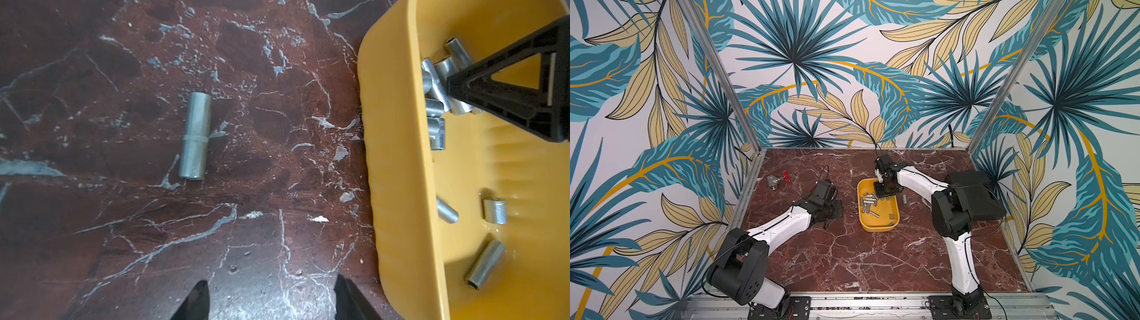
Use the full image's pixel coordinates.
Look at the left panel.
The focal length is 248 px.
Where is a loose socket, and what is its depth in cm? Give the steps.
Position in the image: (196, 135)
Endpoints: (190, 179), (202, 93)
Size in pixels = sqrt((202 - 190)**2 + (179 - 93)**2) = 87 px
Actual size ~ 4.8 cm
Distance = focal length * actual size / size in pixels = 248 * 4.8 / 87 = 13.7 cm
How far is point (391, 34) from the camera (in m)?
0.149
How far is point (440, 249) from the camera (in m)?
0.128
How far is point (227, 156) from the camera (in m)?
0.164
